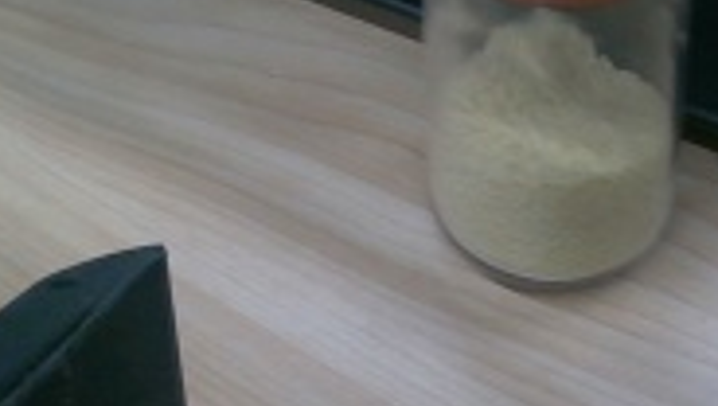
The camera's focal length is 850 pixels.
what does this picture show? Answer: it shows a see-through container of pale powder on a light wooden-looking surface, with a dark gripper part in the corner.
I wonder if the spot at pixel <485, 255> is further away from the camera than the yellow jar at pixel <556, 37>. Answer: yes
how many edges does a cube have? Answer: twelve edges
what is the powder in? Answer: the powder is in a clear jar.
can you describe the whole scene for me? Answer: a clear jar partly filled with pale yellowish powder stands on a light wood-grain surface, with its top cut off by the edge of the photo. a dark, pointed piece, likely part of the gripper, pokes in at the bottom left. there's something dark behind the jar, and the picture is a bit blurry.
